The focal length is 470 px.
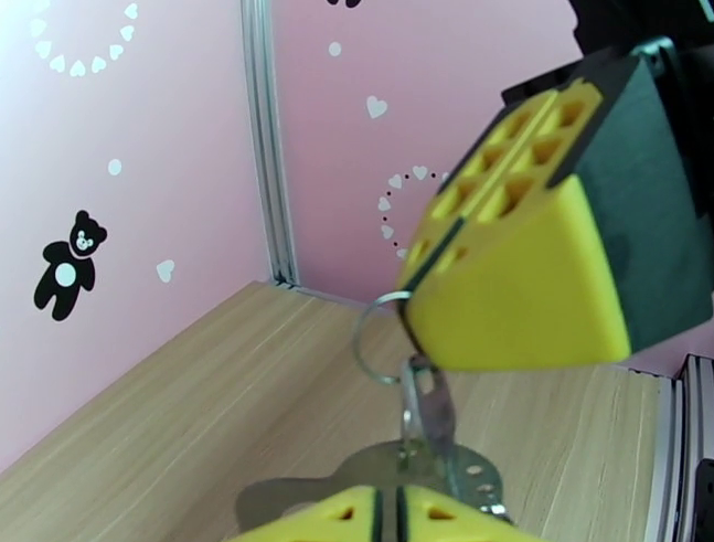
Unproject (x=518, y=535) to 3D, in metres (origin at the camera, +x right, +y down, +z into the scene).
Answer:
(0.027, 0.046, 0.066)

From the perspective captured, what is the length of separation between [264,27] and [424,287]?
0.77m

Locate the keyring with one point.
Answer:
(375, 341)

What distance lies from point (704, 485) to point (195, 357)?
26.82 inches

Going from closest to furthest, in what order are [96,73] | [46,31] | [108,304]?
[46,31] < [96,73] < [108,304]

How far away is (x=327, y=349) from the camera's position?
643mm

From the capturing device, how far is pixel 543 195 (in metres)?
0.07

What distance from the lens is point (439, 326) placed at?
0.269ft

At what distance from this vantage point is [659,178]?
2.77 inches

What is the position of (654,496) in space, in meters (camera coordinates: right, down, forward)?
(0.301, 0.232, 0.352)

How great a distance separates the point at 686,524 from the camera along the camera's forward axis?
307 mm

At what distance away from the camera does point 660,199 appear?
0.07 meters

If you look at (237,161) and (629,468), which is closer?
(629,468)

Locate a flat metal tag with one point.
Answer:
[454, 473]

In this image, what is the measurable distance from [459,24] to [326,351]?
48.5 cm

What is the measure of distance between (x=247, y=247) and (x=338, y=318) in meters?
0.24

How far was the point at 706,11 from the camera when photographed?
73 millimetres

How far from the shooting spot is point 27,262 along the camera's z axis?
472 millimetres

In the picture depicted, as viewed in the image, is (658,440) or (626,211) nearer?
(626,211)
